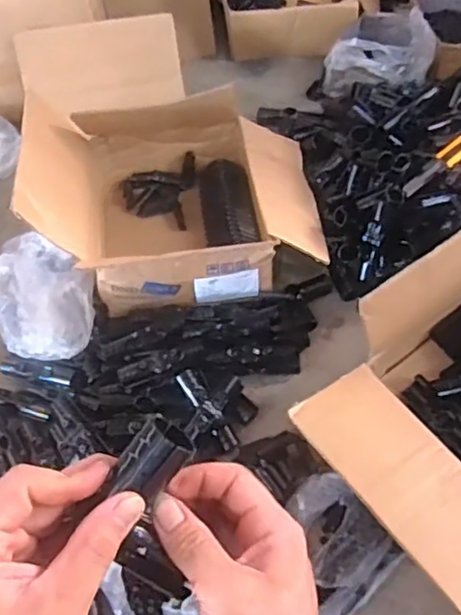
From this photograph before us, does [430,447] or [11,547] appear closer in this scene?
[11,547]

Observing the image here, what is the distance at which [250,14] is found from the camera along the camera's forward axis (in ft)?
4.48

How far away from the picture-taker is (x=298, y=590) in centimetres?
33.2

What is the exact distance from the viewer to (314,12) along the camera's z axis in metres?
1.33

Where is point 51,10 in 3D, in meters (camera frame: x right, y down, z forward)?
(-0.325, -0.539, 1.177)

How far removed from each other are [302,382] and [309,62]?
81.3cm

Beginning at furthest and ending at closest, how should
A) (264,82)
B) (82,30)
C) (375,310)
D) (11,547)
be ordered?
(264,82)
(82,30)
(375,310)
(11,547)

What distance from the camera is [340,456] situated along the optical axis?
755 mm

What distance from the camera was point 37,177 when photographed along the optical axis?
93.4cm

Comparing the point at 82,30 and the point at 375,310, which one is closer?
the point at 375,310

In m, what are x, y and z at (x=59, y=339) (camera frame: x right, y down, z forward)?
(-0.246, 0.046, 0.927)

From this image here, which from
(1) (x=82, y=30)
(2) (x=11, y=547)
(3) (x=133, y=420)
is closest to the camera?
(2) (x=11, y=547)

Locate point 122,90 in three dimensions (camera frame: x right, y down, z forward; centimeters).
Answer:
(-21.3, -43.0, 128.4)

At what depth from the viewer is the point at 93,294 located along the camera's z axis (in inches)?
39.47

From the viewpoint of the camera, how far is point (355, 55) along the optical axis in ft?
4.11

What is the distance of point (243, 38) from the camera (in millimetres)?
1400

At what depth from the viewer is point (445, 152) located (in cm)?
104.4

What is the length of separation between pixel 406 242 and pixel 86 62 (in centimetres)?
70.0

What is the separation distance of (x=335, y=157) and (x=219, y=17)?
0.55 metres

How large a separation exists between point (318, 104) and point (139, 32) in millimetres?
376

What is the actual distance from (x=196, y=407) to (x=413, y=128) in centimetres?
60.4

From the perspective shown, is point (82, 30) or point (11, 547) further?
point (82, 30)

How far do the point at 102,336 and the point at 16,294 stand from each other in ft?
0.48
